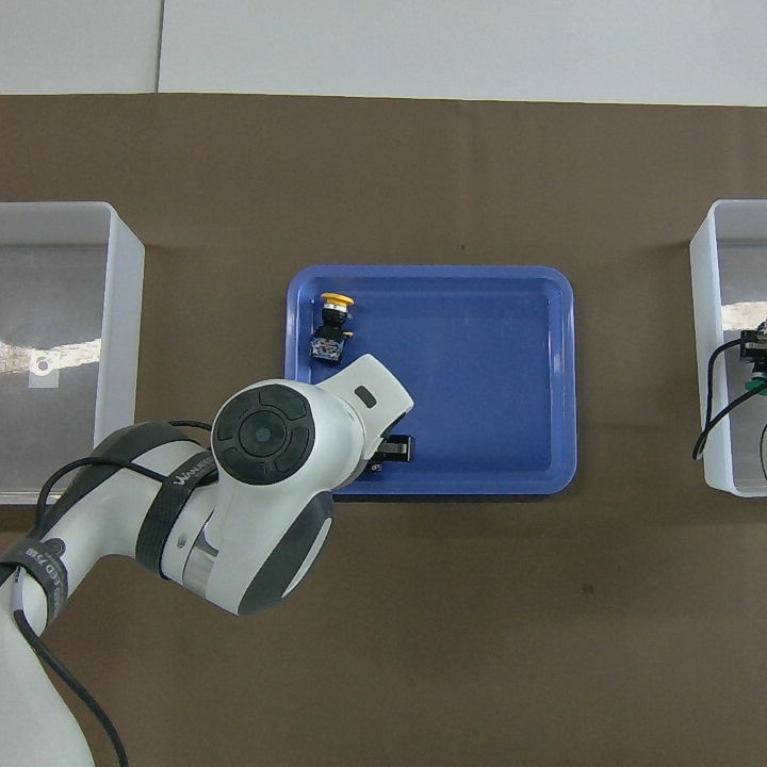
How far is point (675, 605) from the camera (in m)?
0.85
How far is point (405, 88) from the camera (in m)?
0.93
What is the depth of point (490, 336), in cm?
88.6
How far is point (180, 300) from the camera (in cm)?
89.0
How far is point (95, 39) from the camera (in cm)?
94.0
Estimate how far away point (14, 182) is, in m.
0.92
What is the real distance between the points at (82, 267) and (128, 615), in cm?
41.7
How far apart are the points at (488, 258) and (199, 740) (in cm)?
65.0
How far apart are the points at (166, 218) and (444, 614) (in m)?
0.58
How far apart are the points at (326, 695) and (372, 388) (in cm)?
39.7
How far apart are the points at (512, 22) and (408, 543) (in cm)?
67.9
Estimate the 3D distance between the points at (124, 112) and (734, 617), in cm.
97.1
